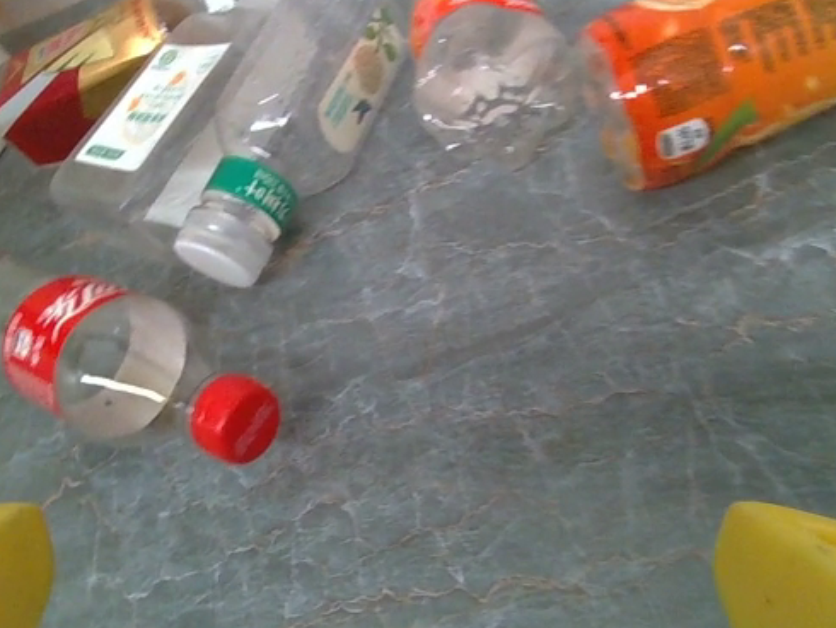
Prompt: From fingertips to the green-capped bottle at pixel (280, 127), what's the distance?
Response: around 23.2 cm

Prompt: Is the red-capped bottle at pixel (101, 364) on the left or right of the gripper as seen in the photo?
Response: left

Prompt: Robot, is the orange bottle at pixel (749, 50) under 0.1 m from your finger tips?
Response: no

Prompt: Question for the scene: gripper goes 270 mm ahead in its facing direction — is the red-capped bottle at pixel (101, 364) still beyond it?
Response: no

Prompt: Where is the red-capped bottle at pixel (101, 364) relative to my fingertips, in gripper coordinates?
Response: left 10.9 cm, then down 6.9 cm, then forward 15.0 cm

